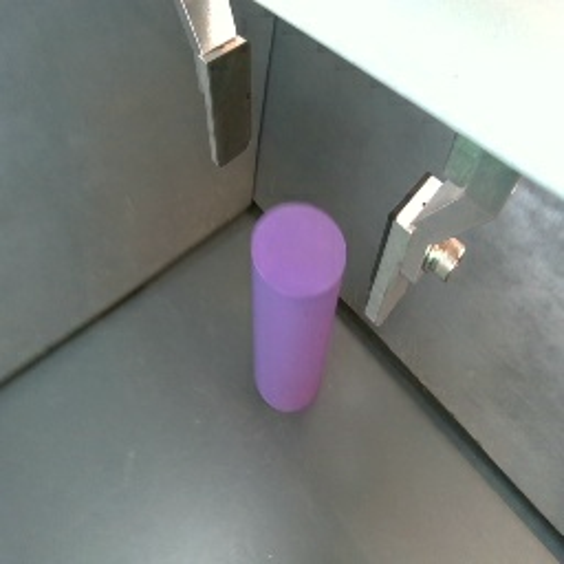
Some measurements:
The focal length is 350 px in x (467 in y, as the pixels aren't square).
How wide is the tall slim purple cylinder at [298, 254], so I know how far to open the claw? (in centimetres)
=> 4 cm or so.
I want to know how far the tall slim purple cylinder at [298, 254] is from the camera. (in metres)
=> Roughly 0.18 m from the viewpoint.
